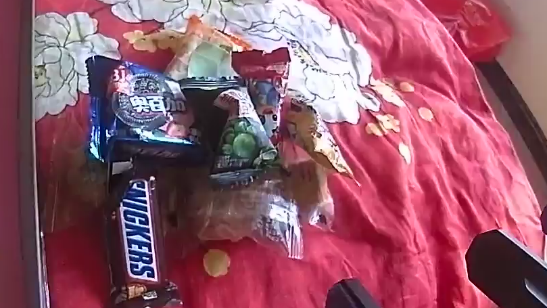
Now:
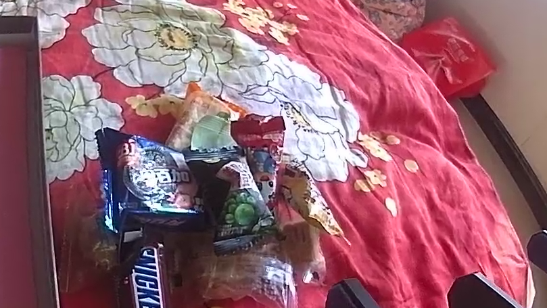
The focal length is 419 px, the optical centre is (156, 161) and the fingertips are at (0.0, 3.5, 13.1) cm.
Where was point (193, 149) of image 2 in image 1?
[189, 77]
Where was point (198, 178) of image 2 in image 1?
[194, 108]
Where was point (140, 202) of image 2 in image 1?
[130, 129]
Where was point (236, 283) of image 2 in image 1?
[235, 222]
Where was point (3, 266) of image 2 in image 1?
out of view
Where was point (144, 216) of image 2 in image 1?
[134, 145]
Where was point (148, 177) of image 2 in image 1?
[139, 104]
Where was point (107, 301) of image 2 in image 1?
[95, 241]
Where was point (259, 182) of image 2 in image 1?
[262, 114]
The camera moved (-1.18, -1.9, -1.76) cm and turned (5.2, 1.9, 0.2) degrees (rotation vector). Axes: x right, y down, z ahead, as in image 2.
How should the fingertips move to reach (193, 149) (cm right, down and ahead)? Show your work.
Match in image 1: (189, 77)
Lens distortion: small
Corrected for the turn = (189, 77) rotated by (-5.2, -1.9, -0.2) degrees = (174, 116)
Parallax in y = 116 − 149 = -33 px
Pixels from centre = 116 − 161 = -45 px
Depth = (focal length × move down − pixels from centre × move ahead) ÷ parallax = (419 × (-1.9) − (-45) × (-1.76)) ÷ (-33) = (-796.1 − 79.2) ÷ (-33) = -875.3 ÷ (-33) = 26.5 cm
Right of the camera = (x − centre x) × depth ÷ focal length = (193 − 156) × 26.5 ÷ 419 = 2.3 cm
Down from the camera = (y − centre y) × depth ÷ focal length = (149 − 161) × 26.5 ÷ 419 = -0.8 cm
From the fingertips = (right, down, depth) − fingertips = (2.3, -0.8, 26.5) − (0.0, 3.5, 13.1) = (2.3, -4.3, 13.4) cm
Between the fingers? no
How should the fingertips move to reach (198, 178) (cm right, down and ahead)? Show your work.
Match in image 1: (194, 108)
Lens distortion: small
Corrected for the turn = (194, 108) rotated by (-5.2, -1.9, -0.2) degrees = (180, 146)
Parallax in y = 146 − 178 = -32 px
Pixels from centre = 146 − 161 = -15 px
Depth = (focal length × move down − pixels from centre × move ahead) ÷ parallax = (419 × (-1.9) − (-15) × (-1.76)) ÷ (-32) = (-796.1 − 26.4) ÷ (-32) = -822.5 ÷ (-32) = 25.7 cm
Right of the camera = (x − centre x) × depth ÷ focal length = (198 − 156) × 25.7 ÷ 419 = 2.6 cm
Down from the camera = (y − centre y) × depth ÷ focal length = (178 − 161) × 25.7 ÷ 419 = 1.0 cm
From the fingertips = (right, down, depth) − fingertips = (2.6, 1.0, 25.7) − (0.0, 3.5, 13.1) = (2.6, -2.5, 12.6) cm
Between the fingers? no
